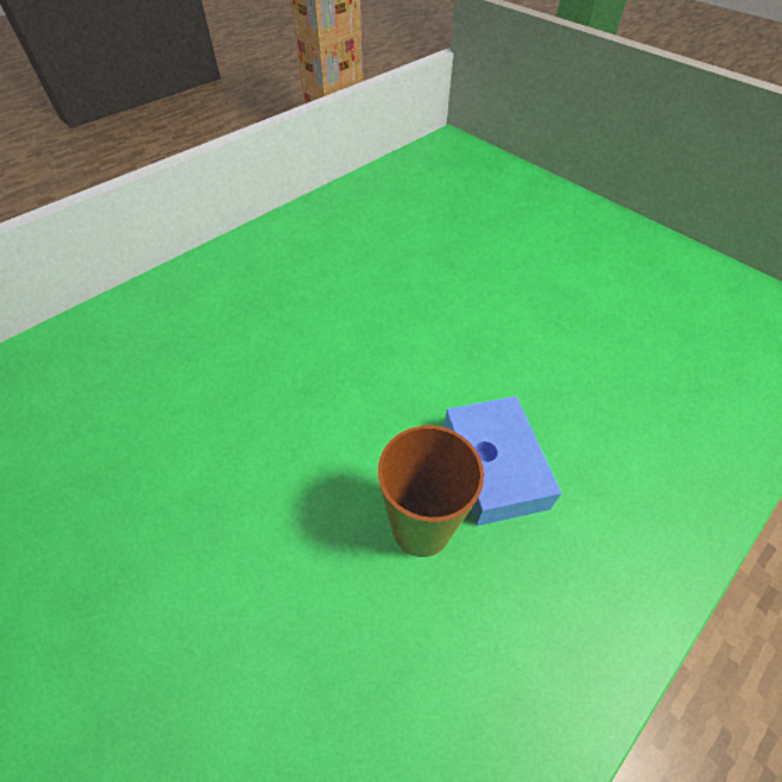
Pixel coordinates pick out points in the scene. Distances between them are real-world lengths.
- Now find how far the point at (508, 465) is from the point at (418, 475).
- about 3.4 inches
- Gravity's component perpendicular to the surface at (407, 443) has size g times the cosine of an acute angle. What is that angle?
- about 83 degrees
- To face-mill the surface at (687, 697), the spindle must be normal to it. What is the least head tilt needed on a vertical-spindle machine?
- about 0 degrees
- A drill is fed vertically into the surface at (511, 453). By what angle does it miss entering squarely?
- about 0 degrees
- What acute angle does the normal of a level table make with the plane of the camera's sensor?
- about 54 degrees
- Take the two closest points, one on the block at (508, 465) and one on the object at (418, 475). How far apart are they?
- about 0.7 inches
